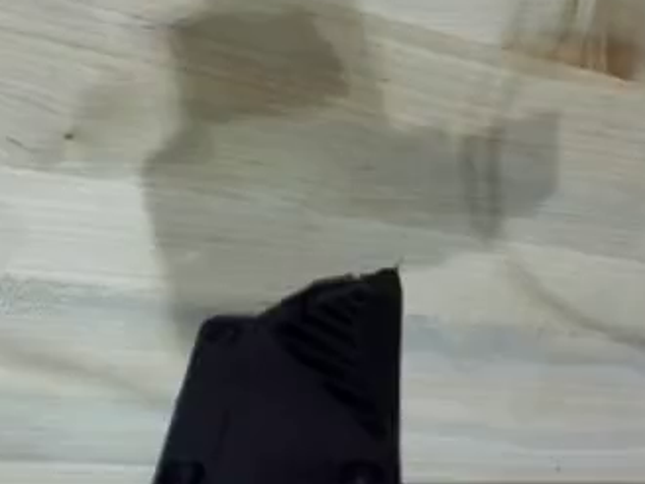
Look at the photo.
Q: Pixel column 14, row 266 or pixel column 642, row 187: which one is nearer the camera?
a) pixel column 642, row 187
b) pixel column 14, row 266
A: b
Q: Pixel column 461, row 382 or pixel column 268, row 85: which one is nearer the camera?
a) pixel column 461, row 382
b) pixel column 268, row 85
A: b
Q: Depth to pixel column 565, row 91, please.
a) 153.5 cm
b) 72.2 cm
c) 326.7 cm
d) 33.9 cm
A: d
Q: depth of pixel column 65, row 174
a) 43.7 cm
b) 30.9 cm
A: b
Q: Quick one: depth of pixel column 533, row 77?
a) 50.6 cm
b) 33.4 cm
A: b
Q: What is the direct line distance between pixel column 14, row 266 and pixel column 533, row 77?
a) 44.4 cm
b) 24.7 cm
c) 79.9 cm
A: b
